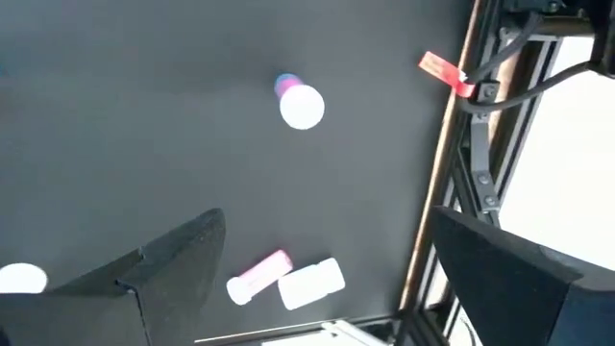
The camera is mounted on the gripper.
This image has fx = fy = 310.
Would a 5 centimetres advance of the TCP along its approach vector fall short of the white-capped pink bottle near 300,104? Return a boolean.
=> true
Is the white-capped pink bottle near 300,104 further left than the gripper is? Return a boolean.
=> true
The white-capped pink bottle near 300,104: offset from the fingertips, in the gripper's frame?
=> 1.4 centimetres to the left, then 2.7 centimetres up, then 9.6 centimetres forward
